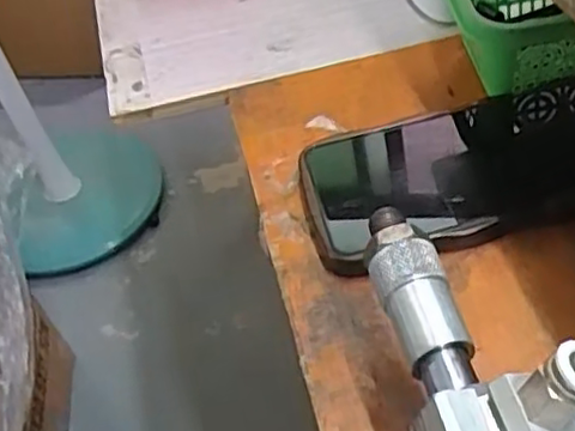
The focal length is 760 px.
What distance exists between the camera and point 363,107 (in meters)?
0.409

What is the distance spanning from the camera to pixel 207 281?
1.264 m

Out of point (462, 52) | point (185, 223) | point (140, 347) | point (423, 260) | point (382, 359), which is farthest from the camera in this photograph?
point (185, 223)

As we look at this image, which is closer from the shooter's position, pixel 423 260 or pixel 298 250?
pixel 423 260

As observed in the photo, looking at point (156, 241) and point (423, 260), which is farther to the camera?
point (156, 241)

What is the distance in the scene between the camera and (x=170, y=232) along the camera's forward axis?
1336 mm

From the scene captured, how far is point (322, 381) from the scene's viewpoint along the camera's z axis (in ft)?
1.002

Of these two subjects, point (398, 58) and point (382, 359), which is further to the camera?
point (398, 58)

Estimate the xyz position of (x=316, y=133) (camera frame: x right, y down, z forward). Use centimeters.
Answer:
(1.6, -4.3, 39.6)

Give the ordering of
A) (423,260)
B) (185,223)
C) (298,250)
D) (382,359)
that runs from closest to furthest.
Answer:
(423,260) < (382,359) < (298,250) < (185,223)

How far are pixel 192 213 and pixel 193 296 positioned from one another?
162 millimetres

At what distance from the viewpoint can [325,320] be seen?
0.324 metres

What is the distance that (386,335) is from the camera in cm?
31.1

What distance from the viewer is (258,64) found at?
449 millimetres

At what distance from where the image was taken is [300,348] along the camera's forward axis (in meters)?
0.317

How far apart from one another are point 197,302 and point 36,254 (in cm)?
27.7

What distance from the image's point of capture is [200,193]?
1362 mm

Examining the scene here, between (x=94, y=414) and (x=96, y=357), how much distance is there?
0.098m

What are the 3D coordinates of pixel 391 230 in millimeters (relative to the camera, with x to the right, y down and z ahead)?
(35, 5, 255)

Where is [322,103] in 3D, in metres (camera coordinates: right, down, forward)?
(0.019, -0.061, 0.414)

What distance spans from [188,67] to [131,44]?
0.044m

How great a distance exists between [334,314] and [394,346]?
32mm

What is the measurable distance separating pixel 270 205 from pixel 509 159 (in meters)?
0.141
